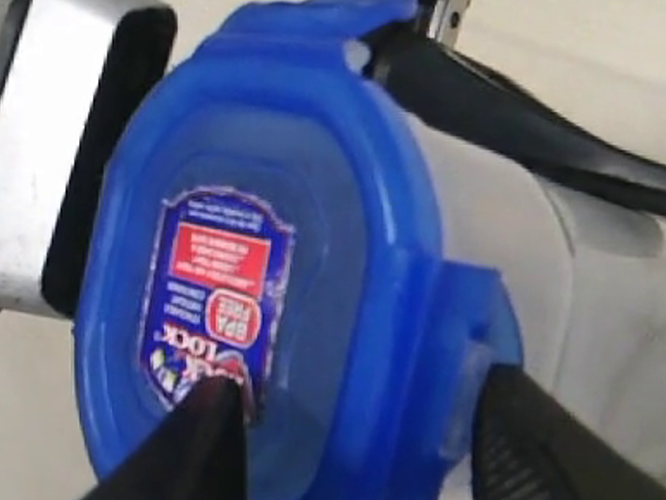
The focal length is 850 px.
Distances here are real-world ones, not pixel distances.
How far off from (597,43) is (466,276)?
0.636ft

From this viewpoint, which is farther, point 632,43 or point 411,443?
point 632,43

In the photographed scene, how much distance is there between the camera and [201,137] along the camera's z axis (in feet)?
0.427

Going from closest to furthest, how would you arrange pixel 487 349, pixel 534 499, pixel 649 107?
pixel 534 499, pixel 487 349, pixel 649 107

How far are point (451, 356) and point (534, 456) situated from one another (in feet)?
0.067

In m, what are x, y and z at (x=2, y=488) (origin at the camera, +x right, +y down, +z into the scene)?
(-0.203, 0.147, 0.527)

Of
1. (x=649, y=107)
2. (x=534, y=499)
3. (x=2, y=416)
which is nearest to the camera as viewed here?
(x=534, y=499)

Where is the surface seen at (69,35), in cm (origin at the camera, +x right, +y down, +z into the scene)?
(-4.8, -4.0, 15.6)

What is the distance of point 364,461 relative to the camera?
10.8 centimetres

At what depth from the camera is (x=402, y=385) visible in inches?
4.23

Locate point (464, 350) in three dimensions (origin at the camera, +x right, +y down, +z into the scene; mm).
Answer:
(17, 13, 110)

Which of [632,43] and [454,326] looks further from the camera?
[632,43]

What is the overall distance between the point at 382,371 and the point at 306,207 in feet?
0.082

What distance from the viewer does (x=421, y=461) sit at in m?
0.110

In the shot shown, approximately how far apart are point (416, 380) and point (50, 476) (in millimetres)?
432

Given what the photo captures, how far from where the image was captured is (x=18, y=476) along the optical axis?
51.6 cm

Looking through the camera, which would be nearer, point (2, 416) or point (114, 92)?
point (114, 92)

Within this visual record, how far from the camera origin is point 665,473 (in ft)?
0.574

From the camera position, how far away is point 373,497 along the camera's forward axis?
0.108 m

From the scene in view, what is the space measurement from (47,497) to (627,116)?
1.260 ft

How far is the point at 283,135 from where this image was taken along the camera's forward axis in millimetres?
120

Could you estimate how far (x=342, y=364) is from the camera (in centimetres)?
11.1
